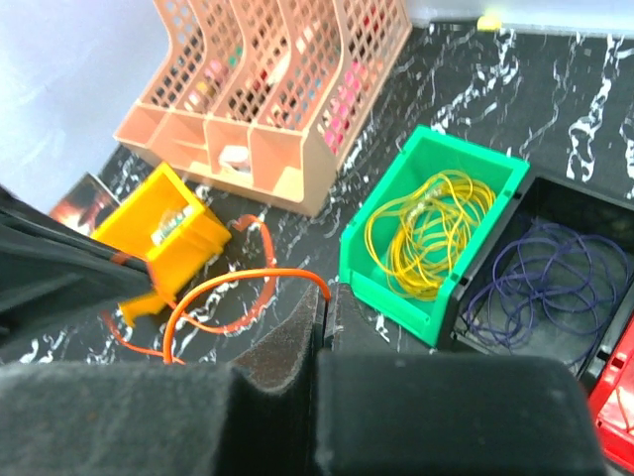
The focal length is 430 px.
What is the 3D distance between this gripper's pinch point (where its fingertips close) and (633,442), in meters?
0.286

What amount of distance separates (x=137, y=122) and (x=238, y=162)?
0.686 ft

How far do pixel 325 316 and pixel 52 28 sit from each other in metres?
0.809

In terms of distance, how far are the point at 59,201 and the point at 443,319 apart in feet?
2.252

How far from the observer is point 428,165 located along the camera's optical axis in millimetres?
447

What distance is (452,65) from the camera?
1.808 ft

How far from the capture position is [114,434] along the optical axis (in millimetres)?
31

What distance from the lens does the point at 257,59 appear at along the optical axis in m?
0.613

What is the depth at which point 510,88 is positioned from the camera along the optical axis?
0.498 meters

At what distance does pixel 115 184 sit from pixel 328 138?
42.4cm

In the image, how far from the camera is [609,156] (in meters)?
0.414

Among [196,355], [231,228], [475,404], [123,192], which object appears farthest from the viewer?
[123,192]

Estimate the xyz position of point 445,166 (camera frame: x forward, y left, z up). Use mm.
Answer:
(434, -132, 74)

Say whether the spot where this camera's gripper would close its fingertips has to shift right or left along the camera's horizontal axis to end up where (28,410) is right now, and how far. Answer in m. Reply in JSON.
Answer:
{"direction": "left", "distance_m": 0.025}

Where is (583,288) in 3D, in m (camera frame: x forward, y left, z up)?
(0.372, -0.244, -0.046)

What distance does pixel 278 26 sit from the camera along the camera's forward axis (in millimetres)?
626

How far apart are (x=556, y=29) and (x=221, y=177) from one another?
469 millimetres

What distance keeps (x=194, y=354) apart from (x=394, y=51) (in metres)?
0.480

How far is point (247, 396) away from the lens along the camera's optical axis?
1.62 inches

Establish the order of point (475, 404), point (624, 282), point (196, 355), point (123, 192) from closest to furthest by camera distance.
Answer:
point (475, 404), point (624, 282), point (196, 355), point (123, 192)

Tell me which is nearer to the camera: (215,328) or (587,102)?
(587,102)

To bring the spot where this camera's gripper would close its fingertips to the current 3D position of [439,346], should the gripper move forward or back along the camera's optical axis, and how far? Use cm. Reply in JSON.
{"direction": "forward", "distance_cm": 22.8}

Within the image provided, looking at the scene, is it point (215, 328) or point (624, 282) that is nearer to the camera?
point (624, 282)

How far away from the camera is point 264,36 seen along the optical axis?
24.10 inches

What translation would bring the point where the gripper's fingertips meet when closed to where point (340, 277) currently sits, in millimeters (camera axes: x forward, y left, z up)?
(295, -20, -21)

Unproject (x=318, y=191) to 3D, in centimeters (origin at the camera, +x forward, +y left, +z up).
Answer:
(53.1, -0.3, 5.6)

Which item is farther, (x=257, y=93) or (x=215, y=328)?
(x=257, y=93)
